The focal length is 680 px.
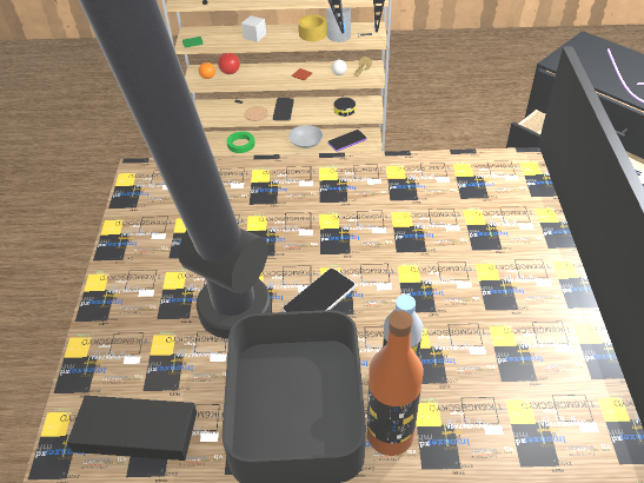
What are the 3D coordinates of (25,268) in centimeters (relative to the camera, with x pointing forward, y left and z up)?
(233.8, 101.9, -9.2)

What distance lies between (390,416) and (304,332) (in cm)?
27.0

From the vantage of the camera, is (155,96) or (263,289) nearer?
(155,96)

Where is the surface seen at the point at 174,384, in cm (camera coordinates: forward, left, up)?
(116.2, 25.2, -24.5)

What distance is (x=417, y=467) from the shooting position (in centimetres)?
104.6

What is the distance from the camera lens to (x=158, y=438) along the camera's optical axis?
105.6 cm

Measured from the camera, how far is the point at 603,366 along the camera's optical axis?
1162 mm

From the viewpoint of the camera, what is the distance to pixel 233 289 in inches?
43.90

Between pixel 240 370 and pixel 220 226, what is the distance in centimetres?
27.9

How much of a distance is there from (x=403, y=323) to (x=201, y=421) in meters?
0.43

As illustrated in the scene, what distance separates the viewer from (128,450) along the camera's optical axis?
1.06 metres

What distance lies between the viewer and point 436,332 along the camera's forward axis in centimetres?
122.1

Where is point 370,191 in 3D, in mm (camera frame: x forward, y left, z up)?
(1489, -106, 110)

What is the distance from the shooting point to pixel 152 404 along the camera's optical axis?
3.604ft

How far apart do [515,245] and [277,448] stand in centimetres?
63.2

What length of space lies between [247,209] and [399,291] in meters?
0.39

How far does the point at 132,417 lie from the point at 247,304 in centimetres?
27.4

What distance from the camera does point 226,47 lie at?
7.797ft

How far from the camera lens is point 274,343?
121.1 centimetres
